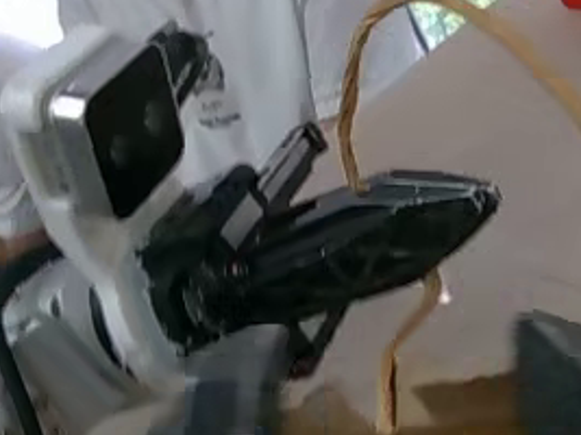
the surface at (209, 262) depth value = 25.1 centimeters.
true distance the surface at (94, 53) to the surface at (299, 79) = 69.2 centimeters.
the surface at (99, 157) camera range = 24.5 centimeters.
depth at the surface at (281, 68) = 93.4 centimeters.
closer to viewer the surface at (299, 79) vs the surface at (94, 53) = The surface at (94, 53).
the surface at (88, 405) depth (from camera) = 28.7 centimeters.
